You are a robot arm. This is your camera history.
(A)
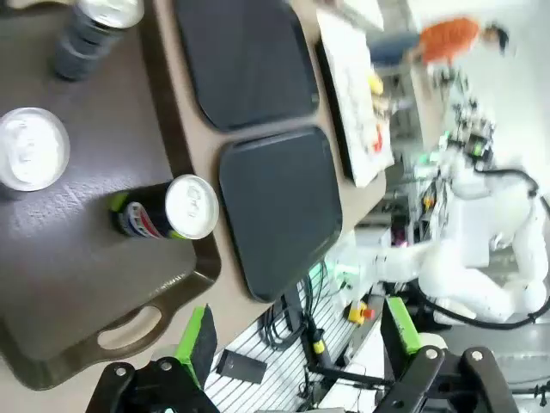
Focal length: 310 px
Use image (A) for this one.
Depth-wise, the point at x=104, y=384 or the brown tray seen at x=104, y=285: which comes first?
point at x=104, y=384
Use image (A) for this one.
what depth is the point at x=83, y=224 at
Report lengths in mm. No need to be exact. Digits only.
275
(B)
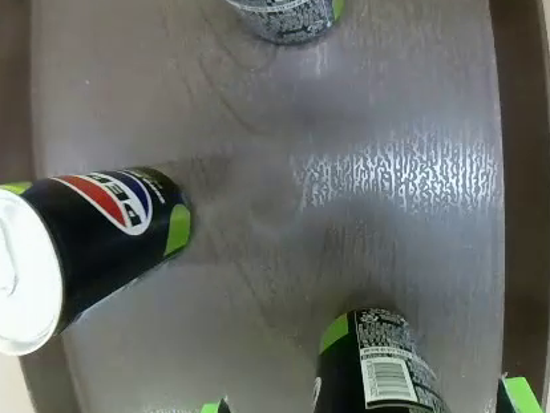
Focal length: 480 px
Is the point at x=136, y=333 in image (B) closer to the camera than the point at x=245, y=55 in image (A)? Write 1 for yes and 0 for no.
1
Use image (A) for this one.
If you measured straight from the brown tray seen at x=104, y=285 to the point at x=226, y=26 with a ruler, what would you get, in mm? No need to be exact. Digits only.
418
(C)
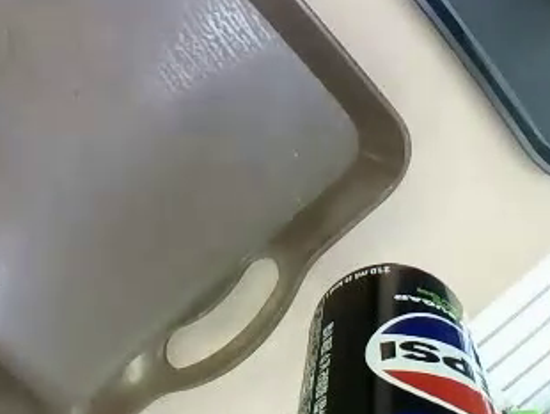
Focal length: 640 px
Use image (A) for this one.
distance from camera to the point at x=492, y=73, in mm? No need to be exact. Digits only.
2824
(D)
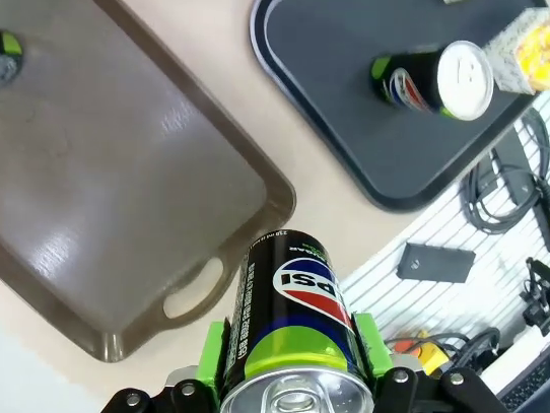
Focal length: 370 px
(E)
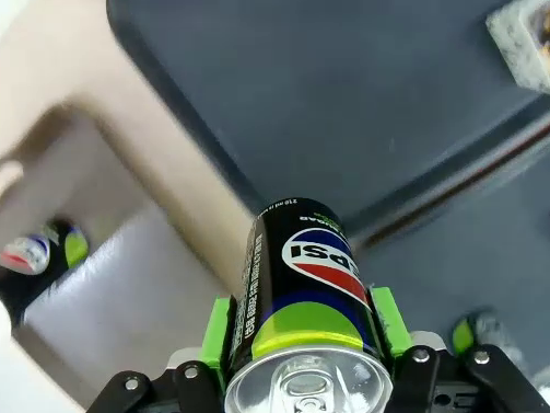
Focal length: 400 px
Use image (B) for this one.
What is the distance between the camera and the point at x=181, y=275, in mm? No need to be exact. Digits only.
248
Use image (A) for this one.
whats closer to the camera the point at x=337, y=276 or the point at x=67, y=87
point at x=67, y=87
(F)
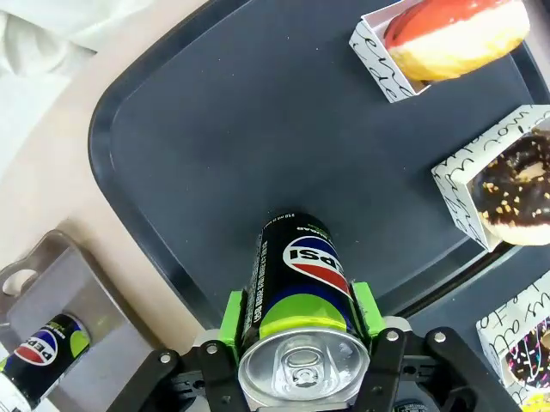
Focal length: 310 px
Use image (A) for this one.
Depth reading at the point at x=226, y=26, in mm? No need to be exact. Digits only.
440
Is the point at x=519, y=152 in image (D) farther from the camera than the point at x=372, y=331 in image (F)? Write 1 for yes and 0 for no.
1
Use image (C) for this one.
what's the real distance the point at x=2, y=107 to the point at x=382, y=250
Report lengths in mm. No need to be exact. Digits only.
226
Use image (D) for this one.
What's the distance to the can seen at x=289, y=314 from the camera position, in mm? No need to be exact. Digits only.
122
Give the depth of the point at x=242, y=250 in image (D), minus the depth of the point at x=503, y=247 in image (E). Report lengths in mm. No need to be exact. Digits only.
70
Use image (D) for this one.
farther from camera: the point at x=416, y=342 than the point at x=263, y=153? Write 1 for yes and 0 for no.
1
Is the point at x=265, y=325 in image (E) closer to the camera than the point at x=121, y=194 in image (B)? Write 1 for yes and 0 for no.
1
